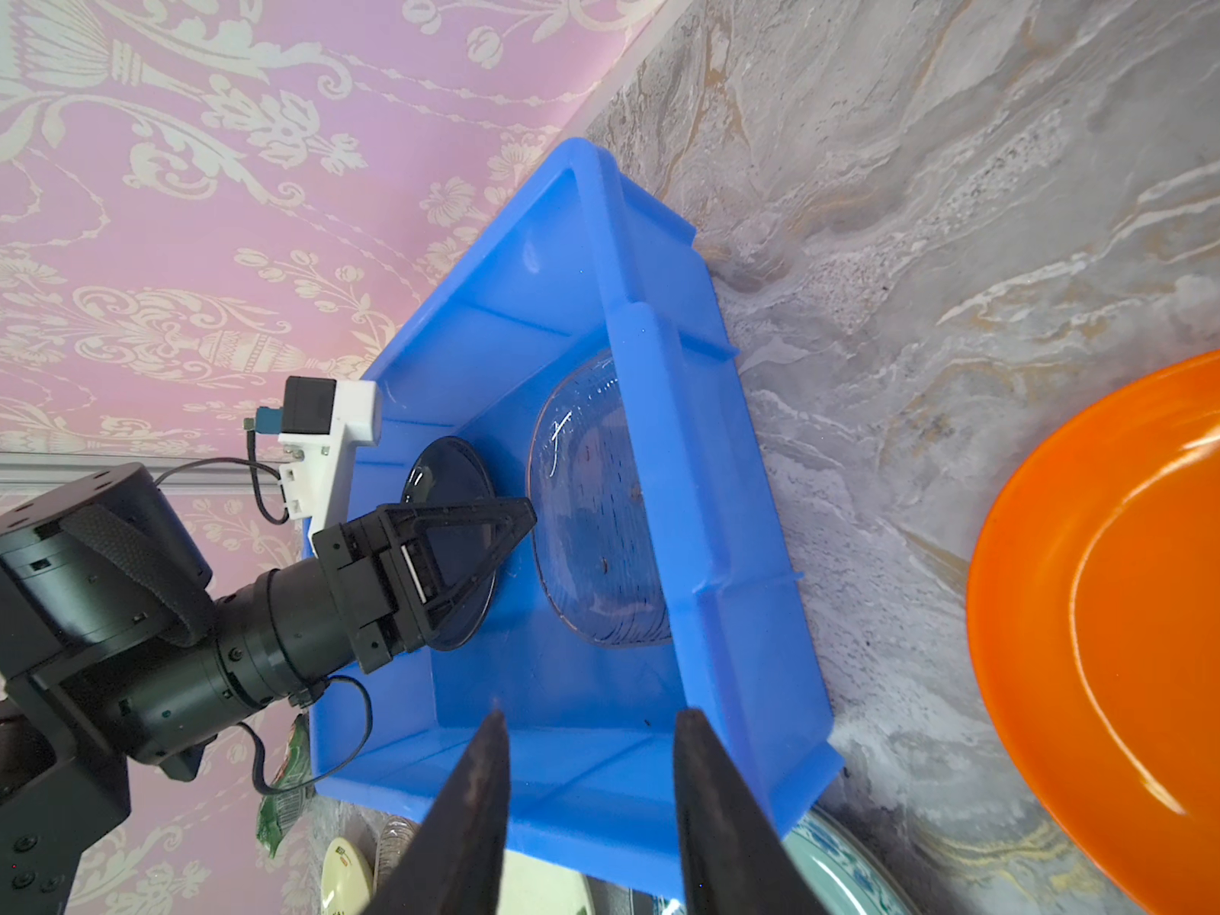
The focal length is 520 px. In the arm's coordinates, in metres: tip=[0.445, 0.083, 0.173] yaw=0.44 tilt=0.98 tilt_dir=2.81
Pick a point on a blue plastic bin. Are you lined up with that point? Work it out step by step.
Blue plastic bin: pixel (505, 313)
Spot straight below the gripper: (877, 624)
Error right in the picture ≈ -0.153 m
Error up in the picture ≈ 0.146 m
Picture right, in the arm's axes = (cos(yaw), sin(yaw)) = (cos(0.44), sin(0.44)) = (0.905, 0.426)
Picture up, in the arm's axes = (-sin(yaw), cos(yaw)) = (-0.426, 0.905)
Move = error right * picture right + error up * picture up = -0.153 * (0.905, 0.426) + 0.146 * (-0.426, 0.905) = (-0.201, 0.067) m
Target = tip + move = (0.445, 0.083) + (-0.201, 0.067) = (0.244, 0.150) m
Length of the move = sqrt((-0.201)^2 + 0.067^2) = 0.212 m
Lined up (within 0.02 m)? 0.212 >= 0.02, so no
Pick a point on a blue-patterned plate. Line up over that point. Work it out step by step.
Blue-patterned plate: pixel (846, 878)
Spot straight below the gripper: (877, 624)
Error right in the picture ≈ -0.018 m
Error up in the picture ≈ -0.092 m
Picture right, in the arm's axes = (cos(yaw), sin(yaw)) = (cos(0.44), sin(0.44)) = (0.905, 0.426)
Picture up, in the arm's axes = (-sin(yaw), cos(yaw)) = (-0.426, 0.905)
Move = error right * picture right + error up * picture up = -0.018 * (0.905, 0.426) + (-0.092) * (-0.426, 0.905) = (0.023, -0.091) m
Target = tip + move = (0.445, 0.083) + (0.023, -0.091) = (0.468, -0.008) m
Length of the move = sqrt(0.023^2 + (-0.091)^2) = 0.094 m
Lined up before the move (within 0.02 m)? 0.094 >= 0.02, so no
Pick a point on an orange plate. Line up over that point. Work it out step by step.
Orange plate: pixel (1141, 592)
Spot straight below the gripper: (877, 624)
Error right in the picture ≈ 0.073 m
Error up in the picture ≈ 0.017 m
Picture right, in the arm's axes = (cos(yaw), sin(yaw)) = (cos(0.44), sin(0.44)) = (0.905, 0.426)
Picture up, in the arm's axes = (-sin(yaw), cos(yaw)) = (-0.426, 0.905)
Move = error right * picture right + error up * picture up = 0.073 * (0.905, 0.426) + 0.017 * (-0.426, 0.905) = (0.059, 0.046) m
Target = tip + move = (0.445, 0.083) + (0.059, 0.046) = (0.504, 0.129) m
Length of the move = sqrt(0.059^2 + 0.046^2) = 0.075 m
Lined up before the move (within 0.02 m)? 0.075 >= 0.02, so no
